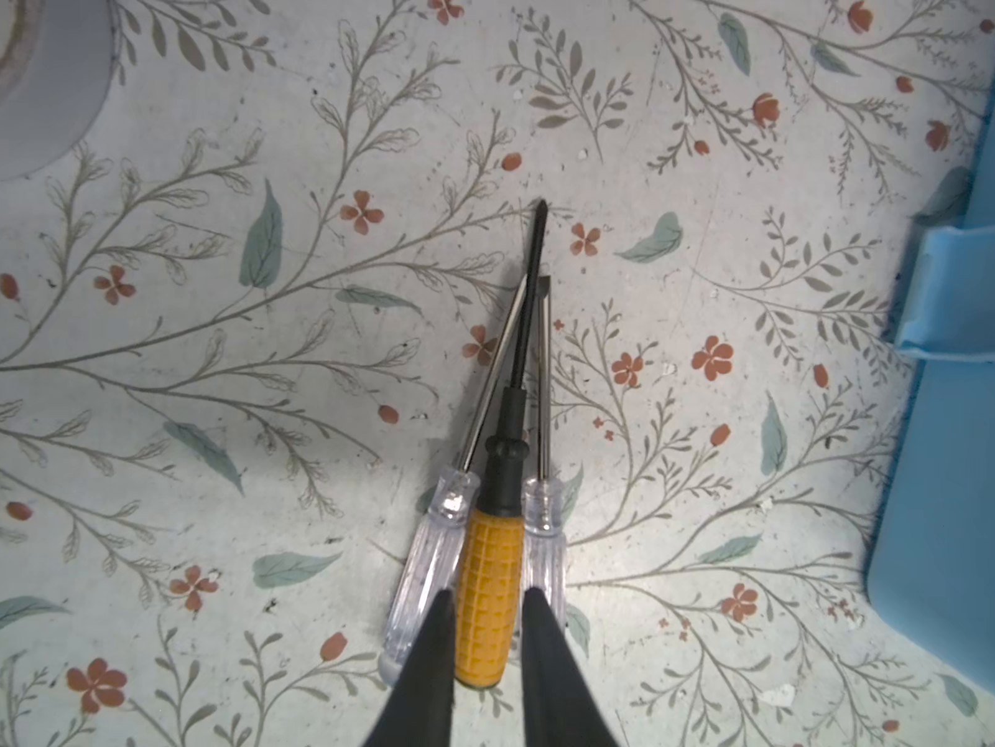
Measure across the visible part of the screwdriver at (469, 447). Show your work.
True span ≈ 15.3 cm
Edges: (393, 683), (526, 276)
Apparent span = sqrt((526 - 393)^2 + (683 - 276)^2) = 428 px
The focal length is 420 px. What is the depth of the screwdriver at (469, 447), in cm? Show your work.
Distance = focal length * true span / apparent span = 420 * 15.3 / 428 = 15.0 cm
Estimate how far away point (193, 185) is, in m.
0.145
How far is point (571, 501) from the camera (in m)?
0.165
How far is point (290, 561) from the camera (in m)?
0.155
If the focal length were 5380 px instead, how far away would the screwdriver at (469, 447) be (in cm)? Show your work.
Distance = focal length * true span / apparent span = 5380 * 15.3 / 428 = 192.3 cm
